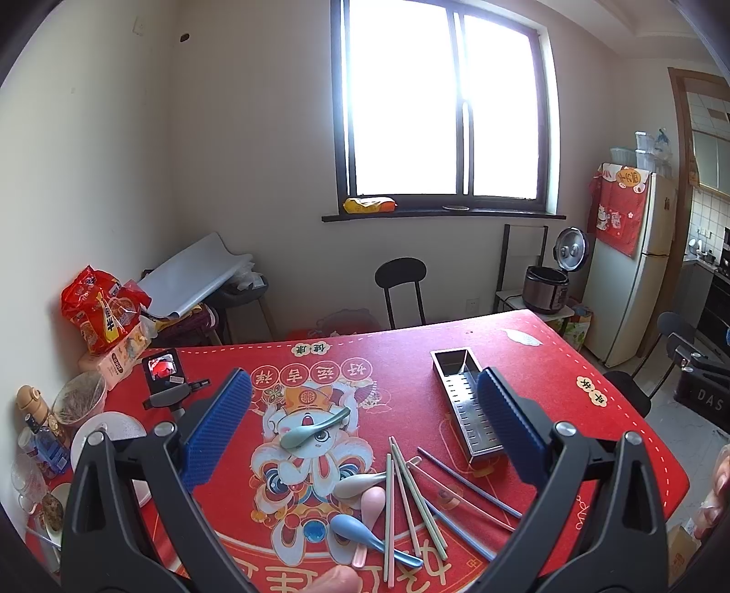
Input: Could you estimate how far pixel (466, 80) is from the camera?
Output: Looks like 1.199 m.
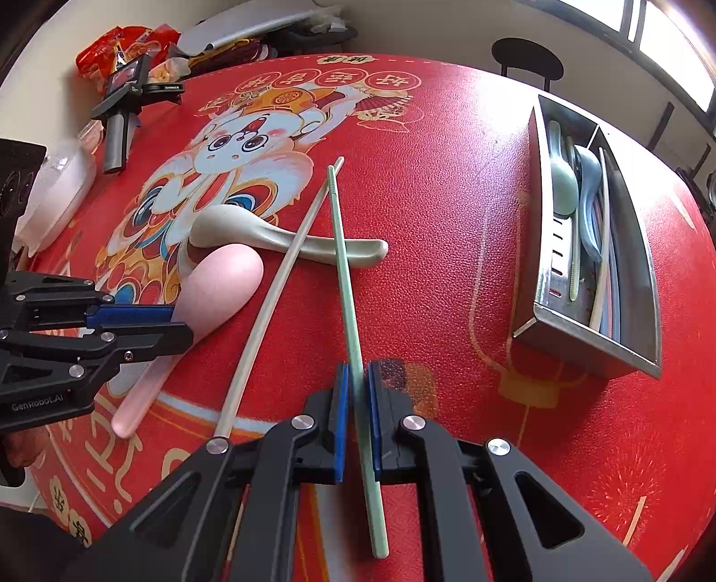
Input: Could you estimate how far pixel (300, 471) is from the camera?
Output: Looks like 0.064 m.
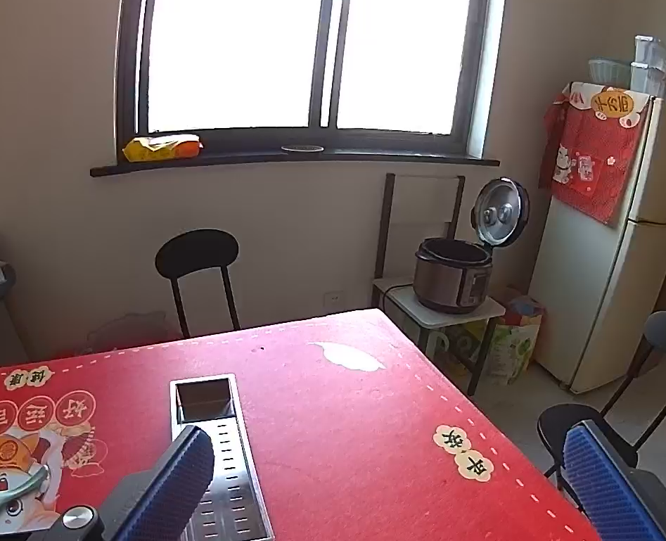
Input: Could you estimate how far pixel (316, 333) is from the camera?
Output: Looks like 0.803 m.
